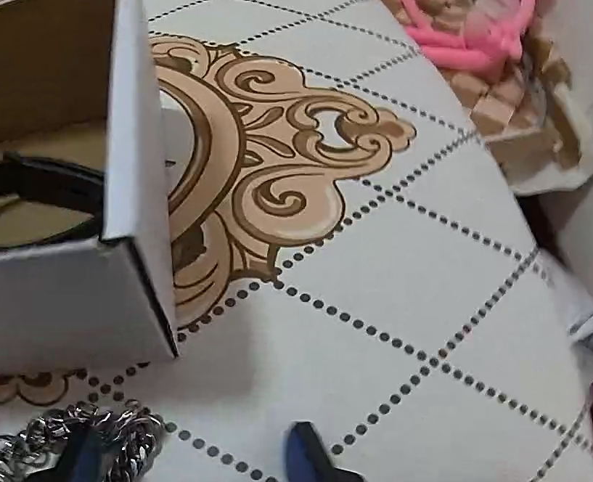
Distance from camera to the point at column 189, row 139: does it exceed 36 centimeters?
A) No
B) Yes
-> A)
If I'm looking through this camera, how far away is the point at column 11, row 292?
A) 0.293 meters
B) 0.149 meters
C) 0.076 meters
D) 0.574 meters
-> C)
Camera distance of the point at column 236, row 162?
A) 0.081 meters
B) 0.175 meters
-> B)
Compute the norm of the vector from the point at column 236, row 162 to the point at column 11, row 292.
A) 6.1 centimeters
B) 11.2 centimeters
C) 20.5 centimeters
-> B)
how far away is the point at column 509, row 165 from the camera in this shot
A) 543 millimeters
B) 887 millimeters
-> A)
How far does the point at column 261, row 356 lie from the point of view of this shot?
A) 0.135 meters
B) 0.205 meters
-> A)
